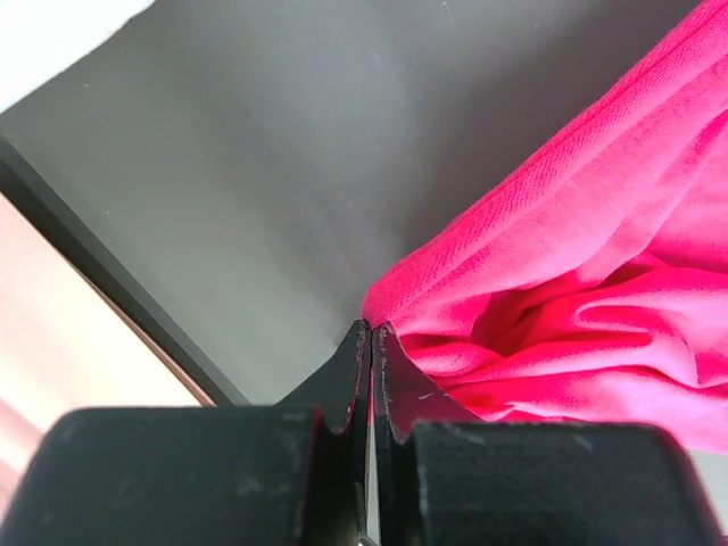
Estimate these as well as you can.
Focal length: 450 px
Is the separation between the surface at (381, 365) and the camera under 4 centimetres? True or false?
False.
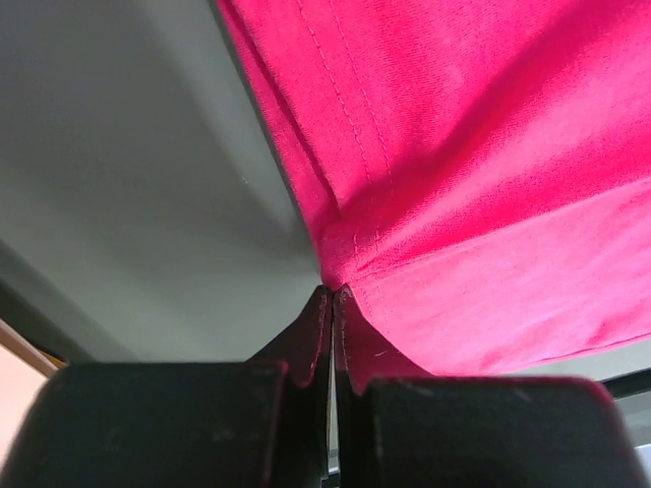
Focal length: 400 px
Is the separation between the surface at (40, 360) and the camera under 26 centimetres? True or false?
True.
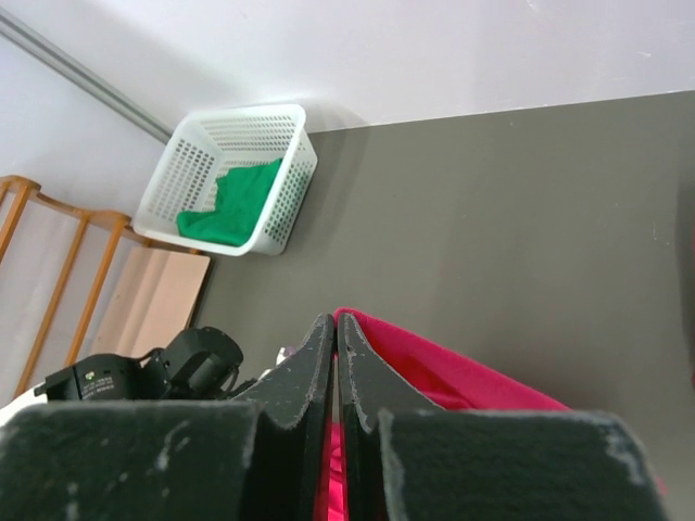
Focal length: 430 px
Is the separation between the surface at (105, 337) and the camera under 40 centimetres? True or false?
False.
